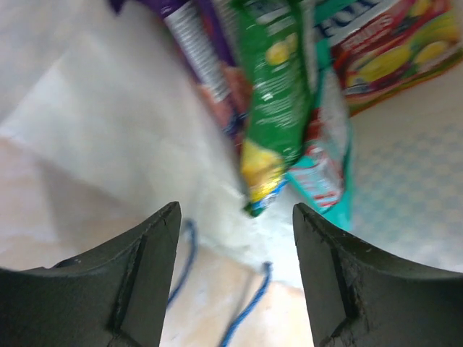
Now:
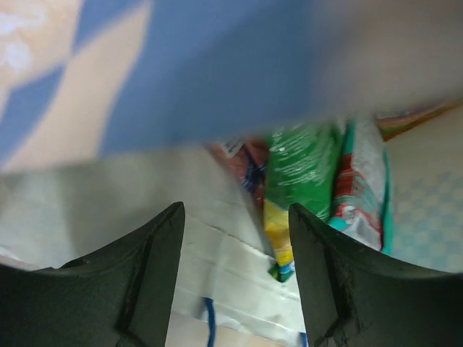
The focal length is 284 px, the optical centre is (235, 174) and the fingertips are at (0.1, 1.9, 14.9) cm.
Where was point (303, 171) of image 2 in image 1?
[280, 111]
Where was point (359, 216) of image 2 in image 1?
[325, 159]
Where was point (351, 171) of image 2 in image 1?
[319, 121]
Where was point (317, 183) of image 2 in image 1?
[291, 127]
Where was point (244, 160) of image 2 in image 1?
[229, 106]
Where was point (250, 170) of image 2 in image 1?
[233, 117]
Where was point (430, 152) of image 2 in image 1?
[386, 126]
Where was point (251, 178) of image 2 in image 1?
[232, 126]
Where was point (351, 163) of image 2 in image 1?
[320, 115]
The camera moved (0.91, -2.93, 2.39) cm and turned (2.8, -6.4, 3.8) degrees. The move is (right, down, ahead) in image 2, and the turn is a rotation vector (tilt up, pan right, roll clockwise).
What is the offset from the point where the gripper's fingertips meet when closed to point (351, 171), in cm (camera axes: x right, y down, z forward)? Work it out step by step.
In image 1: (319, 121)
Lens distortion: small
With the camera's turn undone = (319, 121) rotated by (-2.8, 6.4, -3.8) degrees = (350, 127)
Parallax in y = 127 − 171 = -44 px
Pixels from centre = 127 − 174 = -47 px
Depth = (focal length × move down − pixels from centre × move ahead) / parallax = (284 × (-2.93) − (-47) × 2.39) / (-44) = (-832.12 − (-112.33)) / (-44) = -719.79 / (-44) = 16.4 cm
Right of the camera = (x − centre x) × depth / focal length = (351 − 235) × 16.4 / 284 = 6.7 cm
Down from the camera = (y − centre y) × depth / focal length = (171 − 174) × 16.4 / 284 = -0.2 cm
Offset = (right, down, depth) − fingertips = (6.7, -0.2, 16.4) − (0.1, 1.9, 14.9) = (6.6, -2.1, 1.5) cm
Would the fingertips close on that exact spot? no
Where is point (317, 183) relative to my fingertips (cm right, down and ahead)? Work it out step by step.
In image 1: (291, 127)
Lens distortion: small
With the camera's turn undone = (291, 127) rotated by (-2.8, 6.4, -3.8) degrees = (321, 135)
Parallax in y = 135 − 183 = -48 px
Pixels from centre = 135 − 174 = -39 px
Depth = (focal length × move down − pixels from centre × move ahead) / parallax = (284 × (-2.93) − (-39) × 2.39) / (-48) = (-832.12 − (-93.21)) / (-48) = -738.91 / (-48) = 15.4 cm
Right of the camera = (x − centre x) × depth / focal length = (317 − 235) × 15.4 / 284 = 4.4 cm
Down from the camera = (y − centre y) × depth / focal length = (183 − 174) × 15.4 / 284 = 0.5 cm
Offset = (right, down, depth) − fingertips = (4.4, 0.5, 15.4) − (0.1, 1.9, 14.9) = (4.3, -1.4, 0.5) cm
Would the fingertips close on that exact spot? maybe
